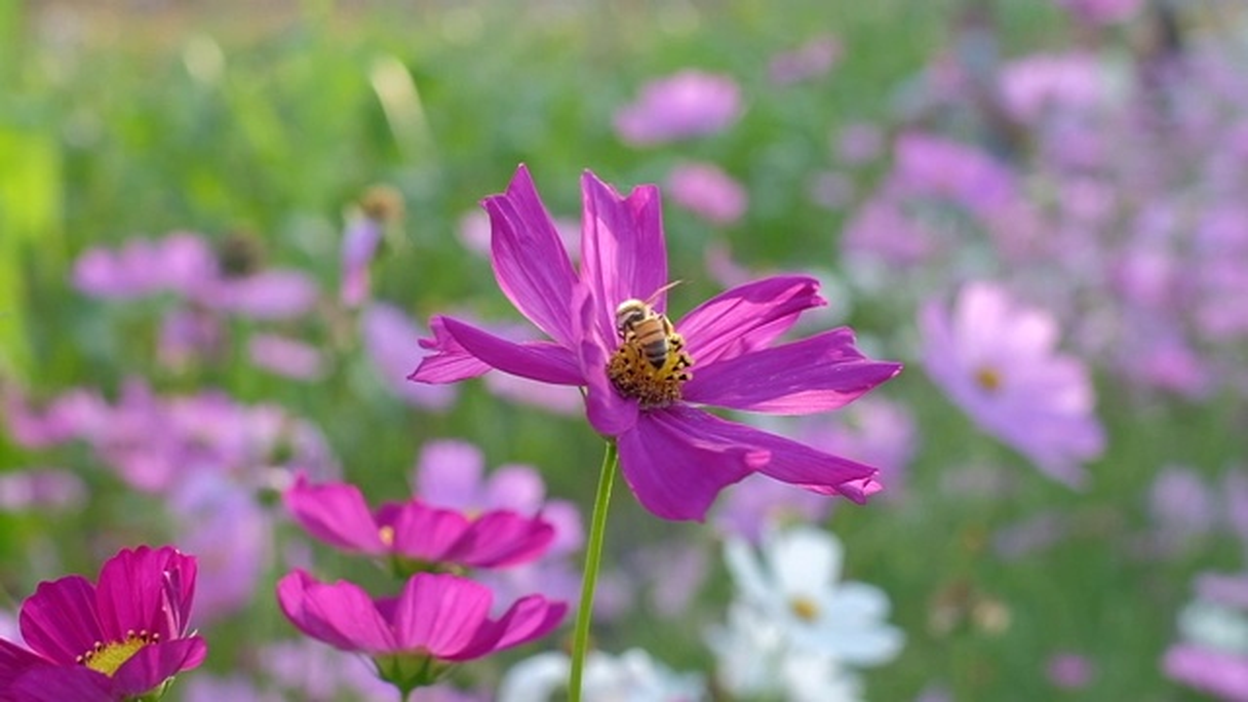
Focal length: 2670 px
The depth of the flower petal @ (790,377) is 0.40 m.
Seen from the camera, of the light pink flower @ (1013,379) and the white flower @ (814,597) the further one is the light pink flower.
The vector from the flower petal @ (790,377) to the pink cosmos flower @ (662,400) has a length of 0.02 m.
